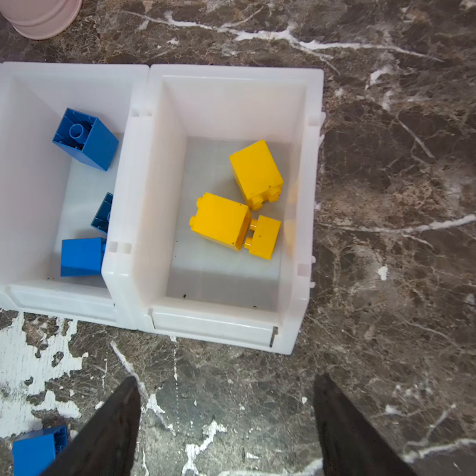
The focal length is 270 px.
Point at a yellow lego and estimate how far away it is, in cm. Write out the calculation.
Position in the image: (254, 169)
Opposite edges: (244, 148), (268, 200)
Apparent span = sqrt((268 - 244)^2 + (200 - 148)^2) = 57 px
True span ≈ 4.5 cm
Distance = focal length * true span / apparent span = 270 * 4.5 / 57 = 21.3 cm
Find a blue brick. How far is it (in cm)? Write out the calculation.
Position in the image: (82, 252)
Opposite edges: (82, 238), (83, 275)
Apparent span = sqrt((83 - 82)^2 + (275 - 238)^2) = 37 px
True span ≈ 3.1 cm
Distance = focal length * true span / apparent span = 270 * 3.1 / 37 = 22.6 cm
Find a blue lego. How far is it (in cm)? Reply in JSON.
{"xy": [82, 137], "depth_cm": 23.3}
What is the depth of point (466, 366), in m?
0.209
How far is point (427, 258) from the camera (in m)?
0.224
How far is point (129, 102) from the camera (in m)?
0.218
